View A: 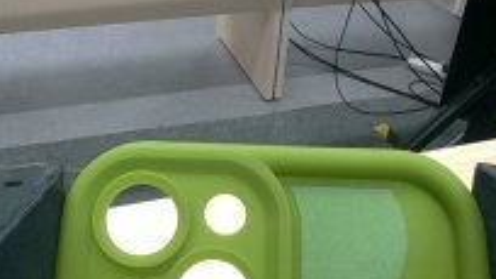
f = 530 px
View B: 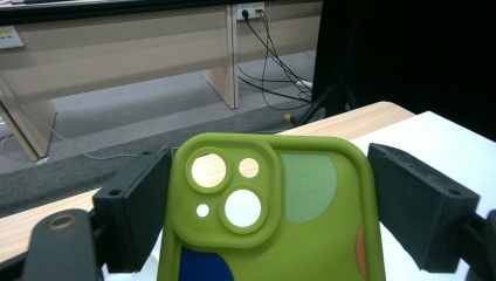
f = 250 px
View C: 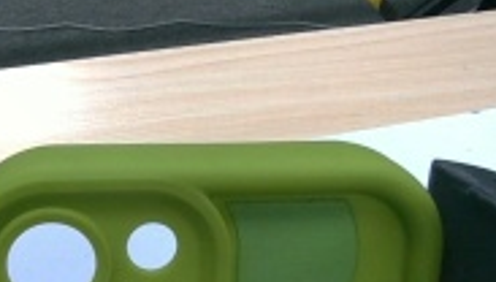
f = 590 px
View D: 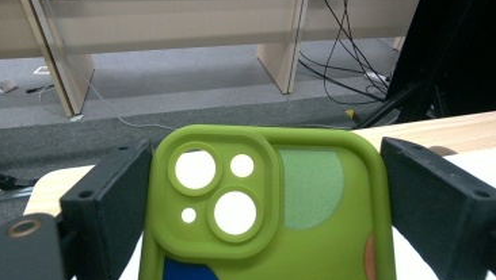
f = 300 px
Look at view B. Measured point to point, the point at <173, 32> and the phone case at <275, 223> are 4.8 feet apart.
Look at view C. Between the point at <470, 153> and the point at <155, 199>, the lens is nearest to the point at <155, 199>.
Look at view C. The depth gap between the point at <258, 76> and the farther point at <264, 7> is 3.8 feet.
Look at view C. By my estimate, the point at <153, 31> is 4.5 feet from the camera.
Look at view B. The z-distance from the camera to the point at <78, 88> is 4.4 feet.
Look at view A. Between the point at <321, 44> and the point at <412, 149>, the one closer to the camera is the point at <412, 149>.
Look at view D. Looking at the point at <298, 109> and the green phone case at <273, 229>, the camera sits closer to the green phone case at <273, 229>.
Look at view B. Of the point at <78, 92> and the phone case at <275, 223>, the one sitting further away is the point at <78, 92>.
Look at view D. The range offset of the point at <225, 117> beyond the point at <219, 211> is 4.8 feet.
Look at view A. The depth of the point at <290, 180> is 0.3 feet.
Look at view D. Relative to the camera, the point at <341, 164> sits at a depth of 0.3 feet.
